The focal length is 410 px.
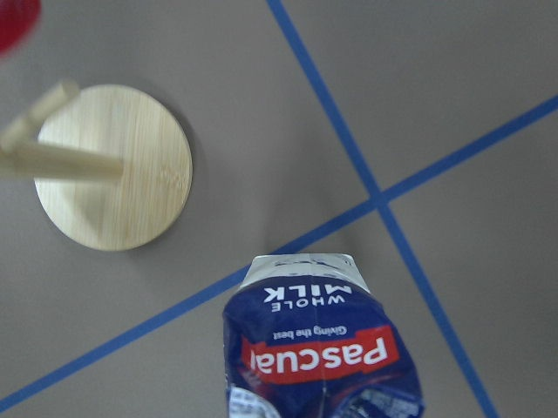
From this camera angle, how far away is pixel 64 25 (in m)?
0.326

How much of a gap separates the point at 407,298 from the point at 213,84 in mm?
232

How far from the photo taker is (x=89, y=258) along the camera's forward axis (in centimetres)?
33.7

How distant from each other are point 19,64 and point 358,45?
0.902 feet

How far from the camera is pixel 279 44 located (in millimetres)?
319

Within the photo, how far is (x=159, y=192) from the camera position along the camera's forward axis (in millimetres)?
318

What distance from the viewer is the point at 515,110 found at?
315 mm

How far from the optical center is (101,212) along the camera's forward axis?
321mm

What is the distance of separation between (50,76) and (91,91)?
0.046 metres

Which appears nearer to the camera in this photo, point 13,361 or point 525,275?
point 525,275

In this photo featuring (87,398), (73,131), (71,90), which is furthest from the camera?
(87,398)

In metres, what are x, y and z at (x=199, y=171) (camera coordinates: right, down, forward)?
(-0.065, -0.032, 0.328)

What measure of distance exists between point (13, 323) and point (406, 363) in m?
0.339

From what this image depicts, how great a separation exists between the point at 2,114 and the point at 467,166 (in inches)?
14.95

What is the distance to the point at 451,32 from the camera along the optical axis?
313mm

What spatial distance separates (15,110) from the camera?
1.091 ft

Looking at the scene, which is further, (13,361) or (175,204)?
(13,361)

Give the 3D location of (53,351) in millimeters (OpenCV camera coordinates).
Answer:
(-192, 119, 343)

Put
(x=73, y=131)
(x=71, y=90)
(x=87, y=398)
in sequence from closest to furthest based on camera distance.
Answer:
1. (x=71, y=90)
2. (x=73, y=131)
3. (x=87, y=398)

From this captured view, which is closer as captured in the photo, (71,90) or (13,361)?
(71,90)

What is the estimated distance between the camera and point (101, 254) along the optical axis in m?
0.336

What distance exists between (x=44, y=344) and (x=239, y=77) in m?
0.277

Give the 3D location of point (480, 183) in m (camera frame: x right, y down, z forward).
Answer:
(0.158, -0.022, 0.319)
